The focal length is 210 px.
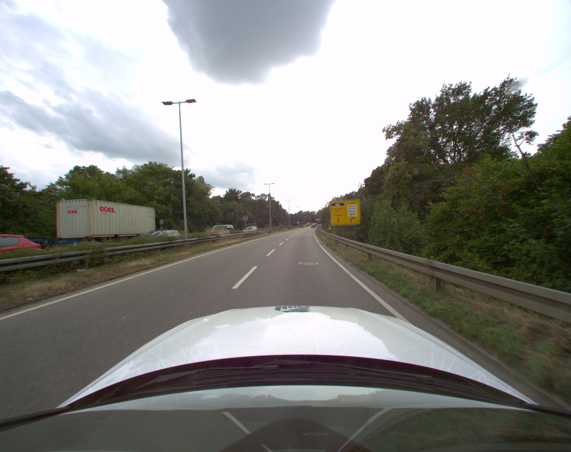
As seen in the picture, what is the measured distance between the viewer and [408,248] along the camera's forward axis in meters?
13.3

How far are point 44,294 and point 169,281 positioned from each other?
234cm

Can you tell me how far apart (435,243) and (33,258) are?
1426cm

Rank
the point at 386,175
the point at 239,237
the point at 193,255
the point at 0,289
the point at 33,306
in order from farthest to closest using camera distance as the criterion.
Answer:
1. the point at 239,237
2. the point at 386,175
3. the point at 193,255
4. the point at 0,289
5. the point at 33,306

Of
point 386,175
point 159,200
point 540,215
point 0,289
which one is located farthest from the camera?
point 159,200

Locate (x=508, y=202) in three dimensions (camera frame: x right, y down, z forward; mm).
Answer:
(7298, -746, 7104)

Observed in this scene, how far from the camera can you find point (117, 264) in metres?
8.62

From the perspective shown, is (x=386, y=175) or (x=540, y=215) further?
(x=386, y=175)

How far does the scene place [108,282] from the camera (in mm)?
5958

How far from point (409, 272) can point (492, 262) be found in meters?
3.31

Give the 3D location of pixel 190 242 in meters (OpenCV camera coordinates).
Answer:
(-6.69, 1.16, 14.36)

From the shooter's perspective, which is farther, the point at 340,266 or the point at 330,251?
the point at 330,251

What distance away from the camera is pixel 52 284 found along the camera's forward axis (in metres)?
5.19

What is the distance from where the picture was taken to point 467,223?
853cm

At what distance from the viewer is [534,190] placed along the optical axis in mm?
6055

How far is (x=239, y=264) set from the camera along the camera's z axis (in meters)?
8.76

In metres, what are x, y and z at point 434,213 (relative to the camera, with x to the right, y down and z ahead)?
(6.66, -0.51, 9.81)

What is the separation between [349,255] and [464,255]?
4.07 metres

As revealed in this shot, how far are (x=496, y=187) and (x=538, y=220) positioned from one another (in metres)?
1.51

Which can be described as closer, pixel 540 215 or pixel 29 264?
pixel 29 264

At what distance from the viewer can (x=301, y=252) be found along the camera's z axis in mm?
12679

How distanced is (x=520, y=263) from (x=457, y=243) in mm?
2149

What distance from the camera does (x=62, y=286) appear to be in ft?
16.6
